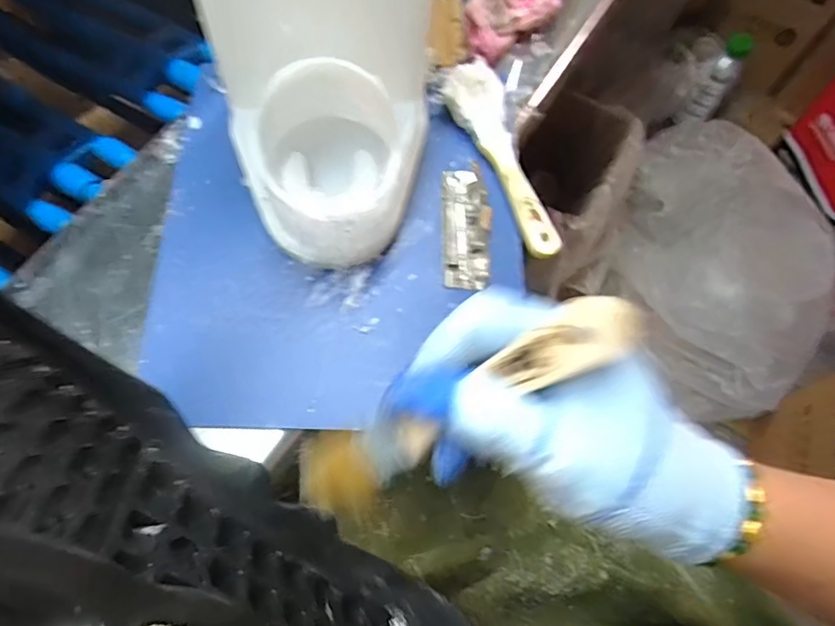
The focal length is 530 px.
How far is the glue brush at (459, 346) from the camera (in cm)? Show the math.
Edge pixels: (312, 508), (605, 297)
Actual span across the line of sight: about 14.7 cm
Span in the image = sqrt((605 - 312)^2 + (508 - 297)^2) = 361 px
Distance = focal length * actual span / span in the image = 530 * 14.7 / 361 = 21.6 cm
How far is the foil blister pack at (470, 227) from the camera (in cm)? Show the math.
Edge pixels: (474, 162), (474, 292)
Actual span across the line of sight: about 9.3 cm
Span in the image = 292 - 162 = 130 px
Distance = focal length * actual span / span in the image = 530 * 9.3 / 130 = 37.9 cm
